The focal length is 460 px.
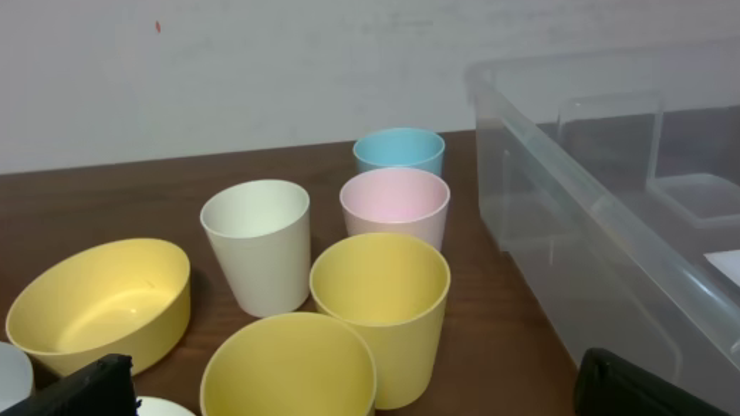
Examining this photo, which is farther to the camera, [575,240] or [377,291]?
[377,291]

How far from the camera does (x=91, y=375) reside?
0.078 metres

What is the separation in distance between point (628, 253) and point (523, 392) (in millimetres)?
127

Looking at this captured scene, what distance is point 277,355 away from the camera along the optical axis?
0.233 m

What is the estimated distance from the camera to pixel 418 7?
0.535 metres

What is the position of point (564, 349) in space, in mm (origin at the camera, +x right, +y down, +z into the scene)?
(126, 92, 304)

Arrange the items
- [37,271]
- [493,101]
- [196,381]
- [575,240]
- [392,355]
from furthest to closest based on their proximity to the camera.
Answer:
[37,271] > [493,101] > [196,381] > [575,240] > [392,355]

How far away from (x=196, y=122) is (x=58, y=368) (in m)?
0.381

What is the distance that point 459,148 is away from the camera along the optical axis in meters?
0.574

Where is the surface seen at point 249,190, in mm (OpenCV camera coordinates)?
(-93, -13, 351)

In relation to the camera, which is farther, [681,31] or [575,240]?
[681,31]

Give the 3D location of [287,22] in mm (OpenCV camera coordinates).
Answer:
(-96, -216, 532)

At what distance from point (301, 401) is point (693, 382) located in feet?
0.585

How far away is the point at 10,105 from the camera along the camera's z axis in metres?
0.557

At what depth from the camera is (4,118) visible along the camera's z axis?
0.565 metres

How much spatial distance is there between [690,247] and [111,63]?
2.048 ft

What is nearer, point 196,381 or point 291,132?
point 196,381

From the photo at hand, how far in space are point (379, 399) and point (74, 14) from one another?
0.538m

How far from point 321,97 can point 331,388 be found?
1.364 ft

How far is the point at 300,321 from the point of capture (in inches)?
8.99

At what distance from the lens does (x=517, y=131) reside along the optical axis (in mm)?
291

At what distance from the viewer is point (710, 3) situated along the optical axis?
56.0cm

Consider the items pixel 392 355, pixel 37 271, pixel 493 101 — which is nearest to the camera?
pixel 392 355
